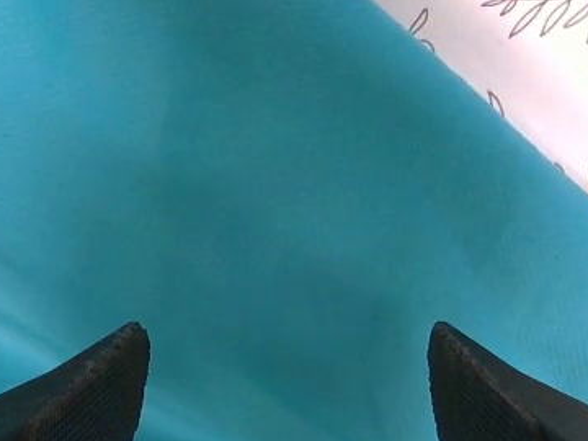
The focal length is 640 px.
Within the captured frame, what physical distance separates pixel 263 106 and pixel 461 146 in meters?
0.046

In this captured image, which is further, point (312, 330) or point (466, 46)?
point (312, 330)

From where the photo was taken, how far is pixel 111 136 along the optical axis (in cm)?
15.3

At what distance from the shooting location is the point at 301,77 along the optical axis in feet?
0.478

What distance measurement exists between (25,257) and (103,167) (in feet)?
0.110

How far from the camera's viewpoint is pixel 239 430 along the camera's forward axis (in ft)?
0.580

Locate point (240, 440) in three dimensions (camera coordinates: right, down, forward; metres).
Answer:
(-0.015, 0.062, 0.178)

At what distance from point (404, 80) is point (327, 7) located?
0.076ft

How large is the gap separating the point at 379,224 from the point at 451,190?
19 millimetres

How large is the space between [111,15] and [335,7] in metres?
0.049

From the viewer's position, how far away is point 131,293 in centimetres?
16.6

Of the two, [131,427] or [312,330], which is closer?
[131,427]

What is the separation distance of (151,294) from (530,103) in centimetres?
10.3

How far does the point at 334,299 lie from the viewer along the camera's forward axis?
0.535 feet

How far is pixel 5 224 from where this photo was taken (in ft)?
0.532

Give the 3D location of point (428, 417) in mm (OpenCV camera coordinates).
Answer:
(36, 53, 171)

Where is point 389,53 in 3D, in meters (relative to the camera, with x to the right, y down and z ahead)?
(0.021, -0.037, 0.142)

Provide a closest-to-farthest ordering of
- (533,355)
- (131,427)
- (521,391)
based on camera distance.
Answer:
(521,391)
(131,427)
(533,355)

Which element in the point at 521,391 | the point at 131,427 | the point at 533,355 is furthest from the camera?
the point at 533,355

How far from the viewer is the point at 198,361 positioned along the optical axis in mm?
171

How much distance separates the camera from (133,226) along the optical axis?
0.160 meters

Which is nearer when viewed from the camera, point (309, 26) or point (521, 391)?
point (521, 391)

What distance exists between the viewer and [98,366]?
113mm
